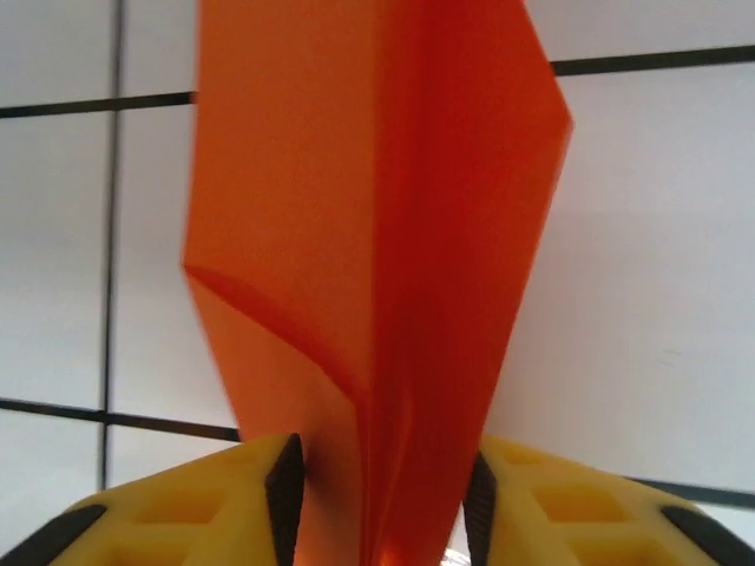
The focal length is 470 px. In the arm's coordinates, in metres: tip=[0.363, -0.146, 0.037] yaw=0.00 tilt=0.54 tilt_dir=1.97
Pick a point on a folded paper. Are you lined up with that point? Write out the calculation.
Folded paper: at (389, 236)
Spot straight below the gripper: (398, 431)
Gap right in the picture ≈ -0.003 m
Gap up in the picture ≈ 0.047 m
Picture right, in the arm's axes = (cos(yaw), sin(yaw)) = (cos(0.00), sin(0.00)) = (1.000, 0.000)
Picture up, in the arm's axes = (-sin(yaw), cos(yaw)) = (0.000, 1.000)
Move = gap right · picture right + gap up · picture up = -0.003 · (1.000, 0.000) + 0.047 · (0.000, 1.000) = (-0.003, 0.047) m
Goal = tip + move = (0.363, -0.146) + (-0.003, 0.047) = (0.360, -0.099) m
Distance to move = √((-0.003)² + 0.047²) = 0.047 m
Lined up (within 0.02 m)? 0.047 ≥ 0.02, so no
